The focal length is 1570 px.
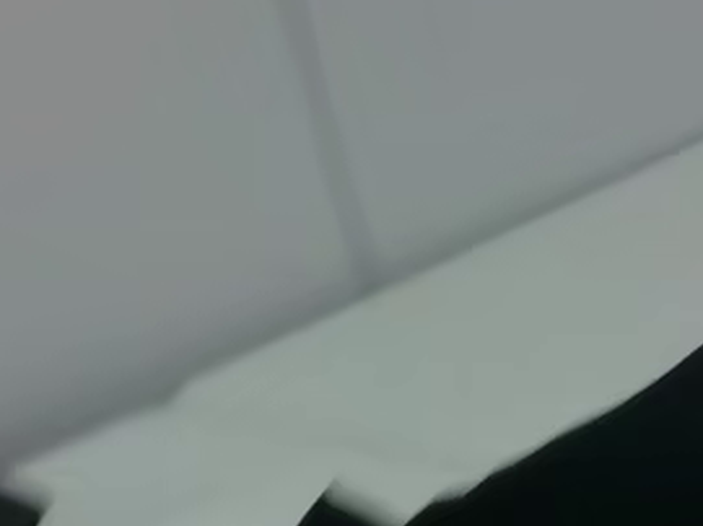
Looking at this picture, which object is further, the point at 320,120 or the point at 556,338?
the point at 320,120

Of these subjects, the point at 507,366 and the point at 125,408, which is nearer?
the point at 507,366

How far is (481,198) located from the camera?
3.557 ft

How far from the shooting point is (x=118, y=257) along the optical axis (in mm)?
939

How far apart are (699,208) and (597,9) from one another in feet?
0.606

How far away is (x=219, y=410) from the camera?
863mm

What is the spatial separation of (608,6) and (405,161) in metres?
0.200

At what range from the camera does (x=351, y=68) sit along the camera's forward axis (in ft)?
3.335

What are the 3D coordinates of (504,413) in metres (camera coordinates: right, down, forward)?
(0.072, 0.071, 0.738)

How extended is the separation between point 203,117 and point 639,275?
0.910ft

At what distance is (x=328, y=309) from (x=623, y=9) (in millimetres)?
315

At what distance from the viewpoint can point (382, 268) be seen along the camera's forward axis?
1.044 metres

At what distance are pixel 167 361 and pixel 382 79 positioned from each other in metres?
0.233

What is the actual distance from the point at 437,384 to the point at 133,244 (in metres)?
0.233

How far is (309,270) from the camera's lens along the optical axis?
3.327ft

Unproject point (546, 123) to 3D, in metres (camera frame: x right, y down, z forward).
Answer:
(0.135, -0.096, 1.108)

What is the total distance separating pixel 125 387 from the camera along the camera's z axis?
948 mm

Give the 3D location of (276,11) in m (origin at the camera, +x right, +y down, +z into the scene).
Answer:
(-0.046, -0.153, 0.982)

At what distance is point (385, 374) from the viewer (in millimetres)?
846

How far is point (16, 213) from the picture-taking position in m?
0.903
